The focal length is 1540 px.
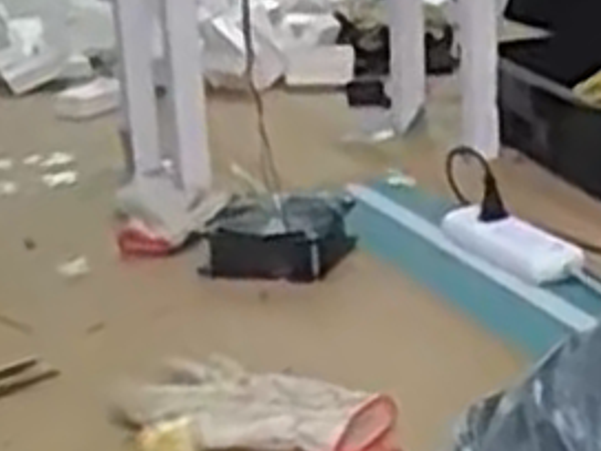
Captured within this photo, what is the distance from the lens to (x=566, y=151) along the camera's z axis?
62.69 inches

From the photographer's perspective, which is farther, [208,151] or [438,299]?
[208,151]

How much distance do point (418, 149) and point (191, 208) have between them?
0.361 metres

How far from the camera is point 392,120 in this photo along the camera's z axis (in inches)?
72.96

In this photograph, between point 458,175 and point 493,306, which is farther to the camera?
point 458,175

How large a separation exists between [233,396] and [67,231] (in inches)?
20.82

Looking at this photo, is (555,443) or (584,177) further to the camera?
(584,177)

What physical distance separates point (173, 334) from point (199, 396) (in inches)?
8.03

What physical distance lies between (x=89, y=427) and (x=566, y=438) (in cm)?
36.6

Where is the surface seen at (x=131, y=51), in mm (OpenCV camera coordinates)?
(-201, -208, 1887)

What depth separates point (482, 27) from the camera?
1.665 m

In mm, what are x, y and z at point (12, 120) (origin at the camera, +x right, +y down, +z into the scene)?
(-366, -134, 2030)

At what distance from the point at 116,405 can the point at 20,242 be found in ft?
1.533

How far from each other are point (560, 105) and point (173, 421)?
702 millimetres

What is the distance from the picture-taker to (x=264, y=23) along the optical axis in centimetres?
215.9

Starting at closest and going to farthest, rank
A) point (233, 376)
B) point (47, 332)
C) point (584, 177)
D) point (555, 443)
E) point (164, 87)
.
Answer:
point (555, 443), point (233, 376), point (47, 332), point (584, 177), point (164, 87)

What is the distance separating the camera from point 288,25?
2.135m

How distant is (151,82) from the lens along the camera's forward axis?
1.906 meters

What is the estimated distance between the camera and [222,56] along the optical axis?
2.082 m

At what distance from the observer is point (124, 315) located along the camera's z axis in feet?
4.363

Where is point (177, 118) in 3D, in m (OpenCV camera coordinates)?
(-0.147, -0.130, 1.901)

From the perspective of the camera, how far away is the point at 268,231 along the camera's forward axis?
1384 millimetres

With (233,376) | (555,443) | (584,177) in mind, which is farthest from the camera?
(584,177)
